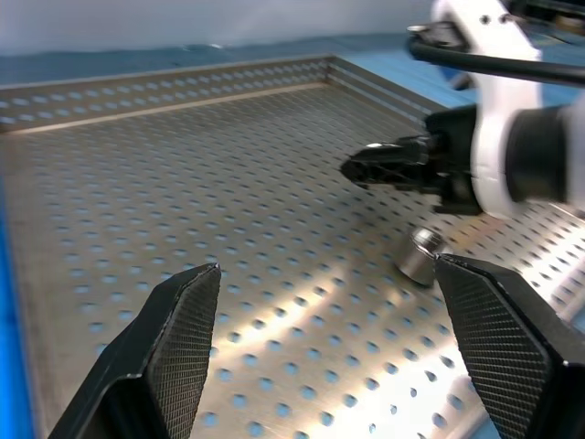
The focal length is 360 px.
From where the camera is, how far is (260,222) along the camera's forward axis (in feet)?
0.909

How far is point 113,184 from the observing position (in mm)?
288

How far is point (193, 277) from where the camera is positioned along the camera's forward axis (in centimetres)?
8.8

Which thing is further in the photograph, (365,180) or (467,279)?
(365,180)

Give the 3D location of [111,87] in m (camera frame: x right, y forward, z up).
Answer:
(-0.176, 0.345, 0.131)

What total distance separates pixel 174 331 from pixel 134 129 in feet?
1.099

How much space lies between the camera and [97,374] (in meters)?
0.062

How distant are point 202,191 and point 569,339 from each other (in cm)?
26.9

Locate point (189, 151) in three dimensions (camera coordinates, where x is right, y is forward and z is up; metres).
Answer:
(-0.097, 0.339, 0.067)

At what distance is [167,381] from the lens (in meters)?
0.067

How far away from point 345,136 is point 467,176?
0.680 feet

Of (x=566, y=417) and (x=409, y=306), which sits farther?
(x=409, y=306)

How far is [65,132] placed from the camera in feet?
1.105

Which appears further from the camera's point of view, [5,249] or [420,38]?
[5,249]

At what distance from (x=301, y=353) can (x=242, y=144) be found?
0.748 feet

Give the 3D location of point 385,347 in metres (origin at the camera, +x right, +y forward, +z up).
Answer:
(0.054, 0.209, -0.073)

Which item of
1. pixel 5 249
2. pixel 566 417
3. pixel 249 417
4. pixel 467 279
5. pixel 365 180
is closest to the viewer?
pixel 566 417

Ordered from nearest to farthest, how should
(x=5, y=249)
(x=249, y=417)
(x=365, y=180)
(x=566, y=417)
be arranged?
(x=566, y=417) < (x=249, y=417) < (x=5, y=249) < (x=365, y=180)

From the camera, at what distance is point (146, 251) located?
0.241m

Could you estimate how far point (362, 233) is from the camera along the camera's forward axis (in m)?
0.285

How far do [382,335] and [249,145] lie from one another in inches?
8.90

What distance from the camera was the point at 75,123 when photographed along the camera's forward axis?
0.347 metres

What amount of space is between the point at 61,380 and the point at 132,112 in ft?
0.929
